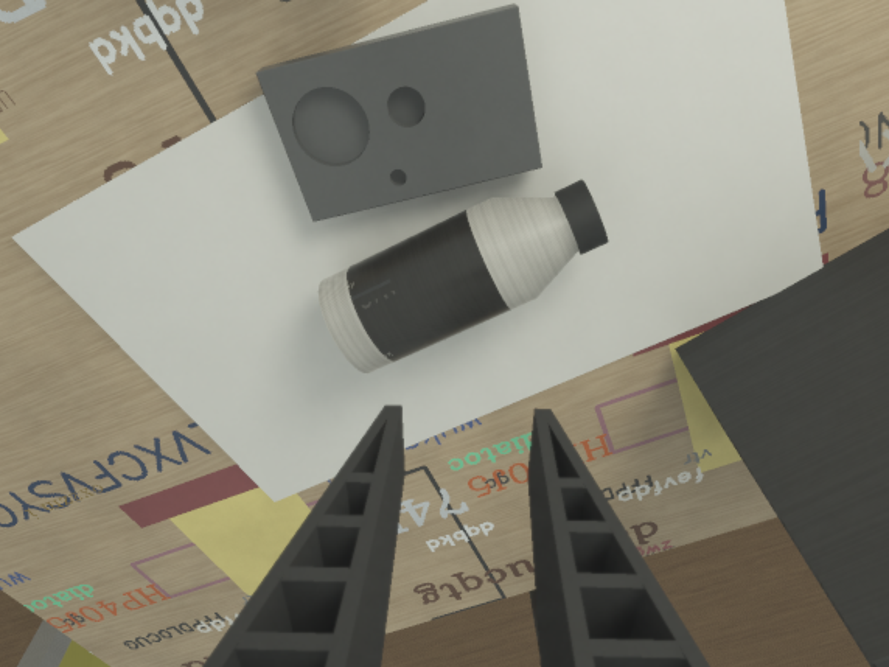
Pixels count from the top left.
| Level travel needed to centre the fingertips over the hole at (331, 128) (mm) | 51 |
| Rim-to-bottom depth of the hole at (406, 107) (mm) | 6 |
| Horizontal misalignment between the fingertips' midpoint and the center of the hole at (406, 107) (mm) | 33 |
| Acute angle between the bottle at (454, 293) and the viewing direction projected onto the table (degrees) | 66 |
